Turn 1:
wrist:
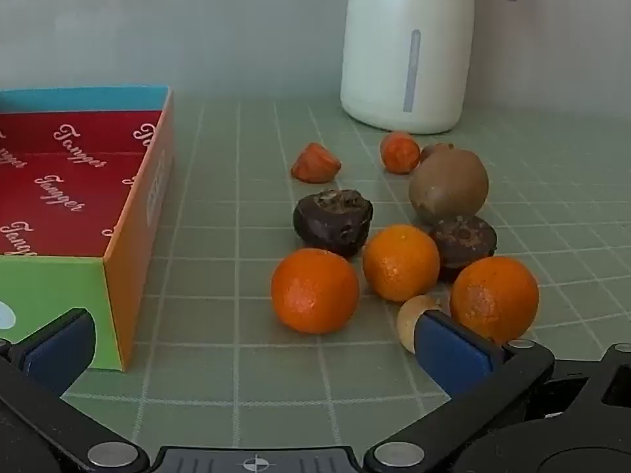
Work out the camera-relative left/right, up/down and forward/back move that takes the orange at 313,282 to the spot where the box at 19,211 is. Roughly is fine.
18 cm left, then 3 cm up, then 9 cm forward.
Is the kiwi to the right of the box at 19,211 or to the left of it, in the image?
Right.
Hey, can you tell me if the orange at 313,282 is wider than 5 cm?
No.
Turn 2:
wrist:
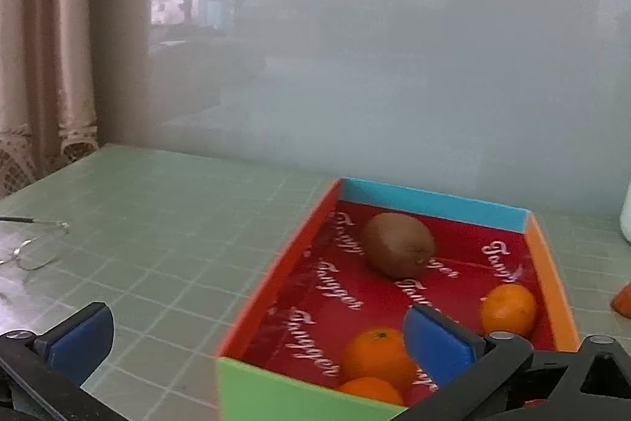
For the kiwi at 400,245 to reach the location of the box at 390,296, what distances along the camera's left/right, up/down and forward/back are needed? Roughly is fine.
1 cm left, then 4 cm down, then 0 cm back.
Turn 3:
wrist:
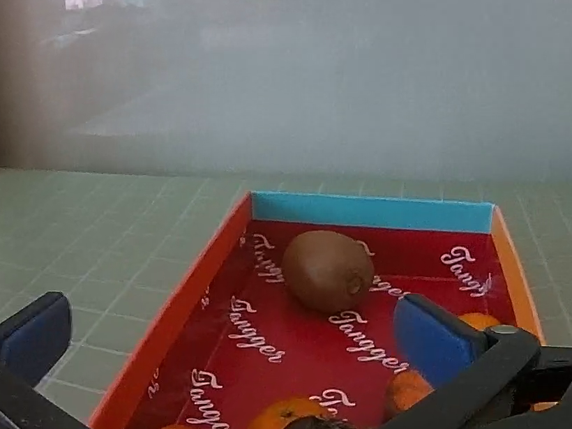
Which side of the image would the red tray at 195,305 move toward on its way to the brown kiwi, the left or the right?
Right.
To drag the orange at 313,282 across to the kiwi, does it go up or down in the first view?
Up.
